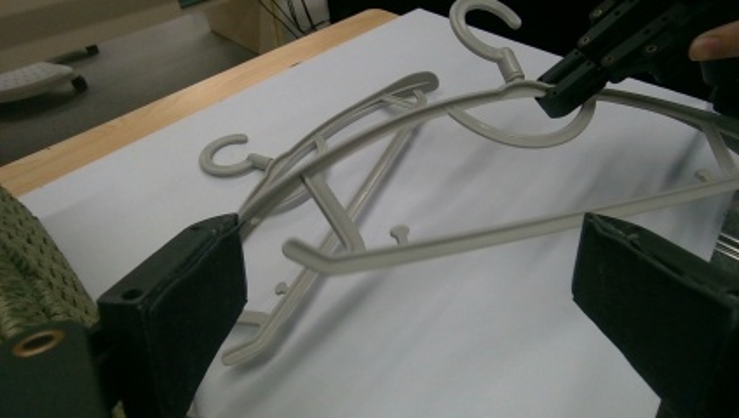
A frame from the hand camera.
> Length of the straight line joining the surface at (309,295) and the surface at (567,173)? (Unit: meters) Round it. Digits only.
0.28
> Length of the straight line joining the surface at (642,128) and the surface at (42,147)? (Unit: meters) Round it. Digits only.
1.70
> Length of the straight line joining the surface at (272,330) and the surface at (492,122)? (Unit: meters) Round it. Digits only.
0.33
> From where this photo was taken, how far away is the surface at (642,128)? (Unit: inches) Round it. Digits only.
17
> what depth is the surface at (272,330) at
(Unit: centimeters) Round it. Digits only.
26
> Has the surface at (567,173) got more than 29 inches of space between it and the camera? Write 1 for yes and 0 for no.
0
